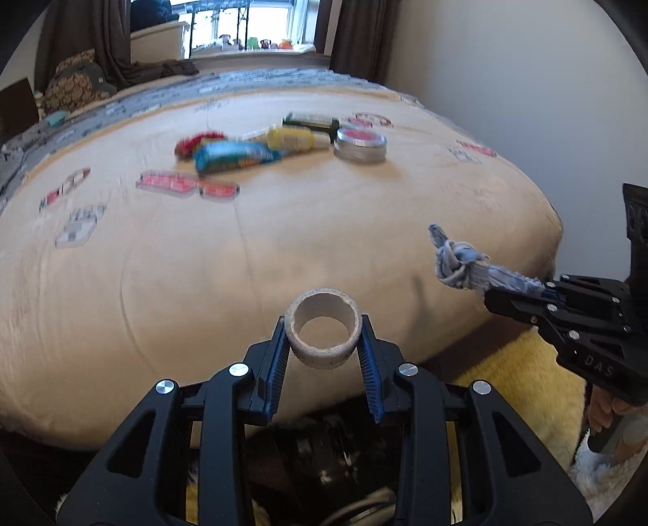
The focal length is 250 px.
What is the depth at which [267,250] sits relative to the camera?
182 millimetres

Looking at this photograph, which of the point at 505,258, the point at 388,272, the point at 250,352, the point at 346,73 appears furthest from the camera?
the point at 346,73

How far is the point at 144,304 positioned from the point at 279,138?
0.231m

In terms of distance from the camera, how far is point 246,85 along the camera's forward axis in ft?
2.012

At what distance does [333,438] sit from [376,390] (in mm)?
522

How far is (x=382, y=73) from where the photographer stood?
4.861 ft

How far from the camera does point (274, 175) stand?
0.255 meters

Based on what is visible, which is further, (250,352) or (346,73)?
(346,73)

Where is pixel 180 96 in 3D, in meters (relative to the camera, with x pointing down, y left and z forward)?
(-0.499, 0.438, 0.539)

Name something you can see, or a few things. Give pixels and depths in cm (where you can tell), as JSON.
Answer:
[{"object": "blue wrapper", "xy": [235, 155], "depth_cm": 24.7}, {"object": "yellow rug", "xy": [527, 384]}, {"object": "beige bedspread", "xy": [284, 242], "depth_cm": 18.9}, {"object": "pink lid", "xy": [361, 143], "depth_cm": 27.8}, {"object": "empty cardboard tape roll", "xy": [323, 349]}, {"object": "red-green hair tie", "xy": [195, 141]}]

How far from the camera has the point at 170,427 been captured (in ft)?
0.153

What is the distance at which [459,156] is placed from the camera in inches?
15.10

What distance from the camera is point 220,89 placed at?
1.870ft

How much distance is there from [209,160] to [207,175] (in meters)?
0.018

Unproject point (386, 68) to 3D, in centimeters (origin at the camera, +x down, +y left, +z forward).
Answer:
(-153.9, -49.0, 152.5)

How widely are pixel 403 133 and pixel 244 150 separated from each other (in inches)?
12.67

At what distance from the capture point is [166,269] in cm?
15.7

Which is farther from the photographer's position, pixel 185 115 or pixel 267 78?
pixel 267 78
